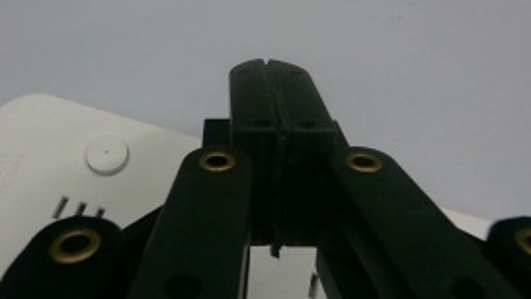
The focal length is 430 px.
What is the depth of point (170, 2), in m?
0.242
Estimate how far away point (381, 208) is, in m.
0.066
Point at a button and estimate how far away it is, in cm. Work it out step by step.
Location: (108, 155)
Endpoints: (84, 155), (127, 155)
Size in pixels = 127 - 84 = 43 px
Actual size ≈ 1.5 cm
Distance = focal length × actual size / size in pixels = 430 × 1.5 / 43 = 15.0 cm
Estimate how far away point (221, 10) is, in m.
0.243
